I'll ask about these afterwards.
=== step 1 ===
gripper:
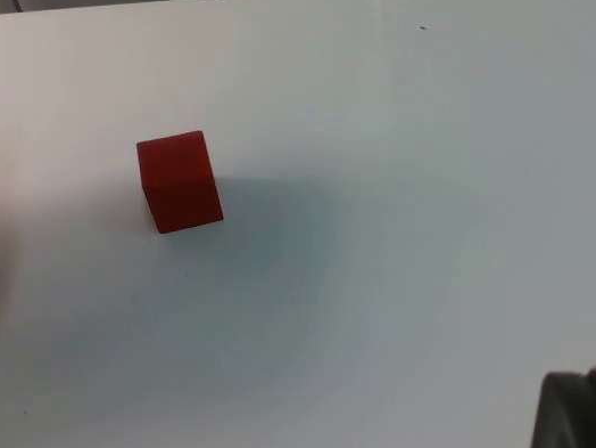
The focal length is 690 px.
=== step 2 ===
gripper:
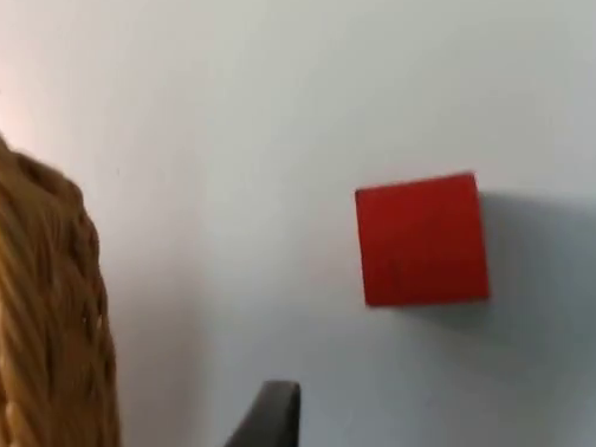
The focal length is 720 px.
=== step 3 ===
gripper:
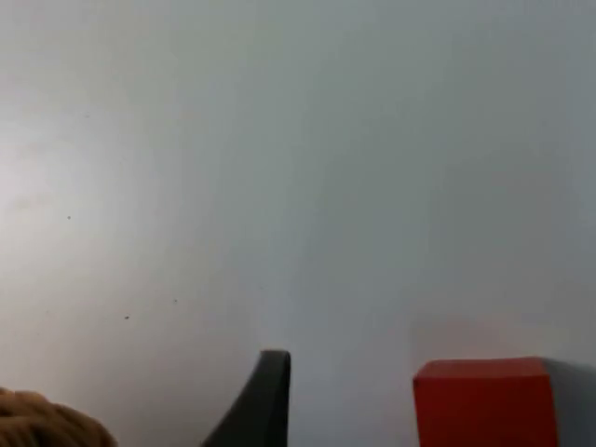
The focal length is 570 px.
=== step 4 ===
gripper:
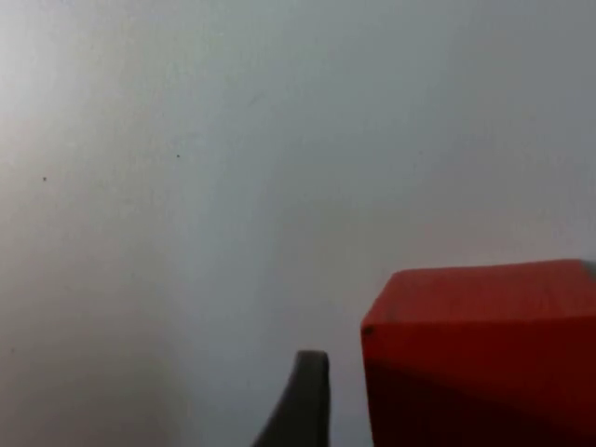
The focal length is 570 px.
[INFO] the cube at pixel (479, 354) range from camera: 0.11 meters
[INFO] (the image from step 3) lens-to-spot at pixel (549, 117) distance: 0.25 meters
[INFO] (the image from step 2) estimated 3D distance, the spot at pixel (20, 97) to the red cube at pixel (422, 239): 0.25 meters
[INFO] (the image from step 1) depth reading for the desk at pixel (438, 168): 0.54 meters
